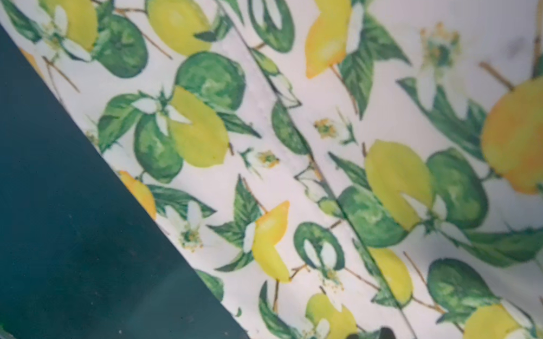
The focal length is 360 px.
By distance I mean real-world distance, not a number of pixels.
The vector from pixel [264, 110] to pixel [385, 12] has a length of 2 in.
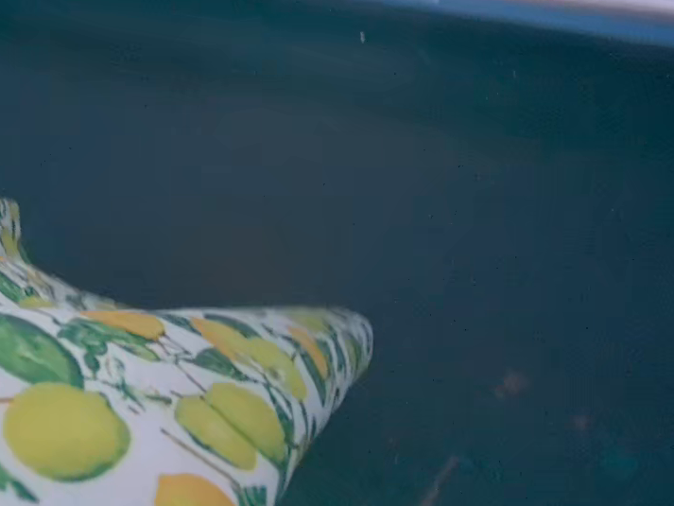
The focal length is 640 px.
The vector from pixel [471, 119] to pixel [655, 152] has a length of 5 in.
